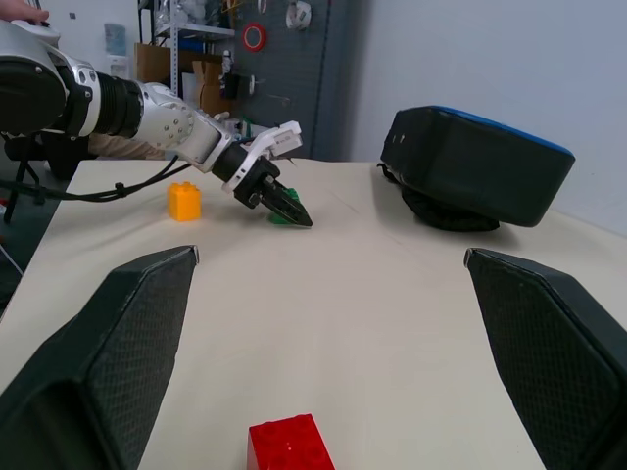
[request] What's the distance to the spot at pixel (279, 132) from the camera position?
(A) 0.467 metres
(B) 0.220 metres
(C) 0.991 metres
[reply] (A) 0.467 metres
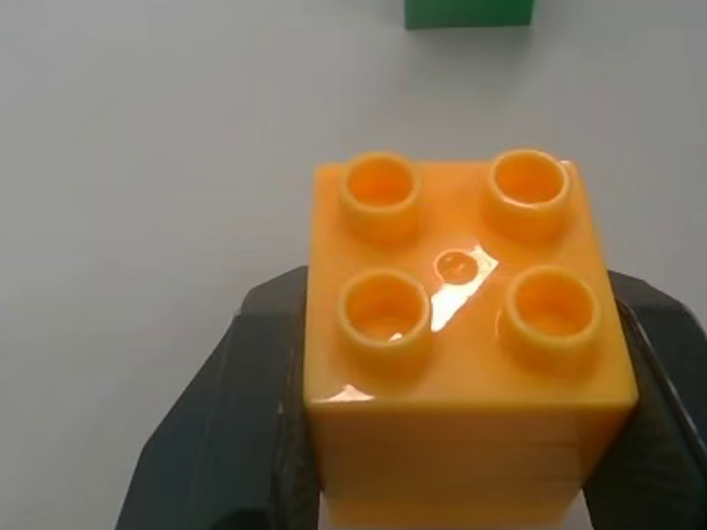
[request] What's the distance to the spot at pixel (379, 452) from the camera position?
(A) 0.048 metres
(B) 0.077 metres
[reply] (B) 0.077 metres
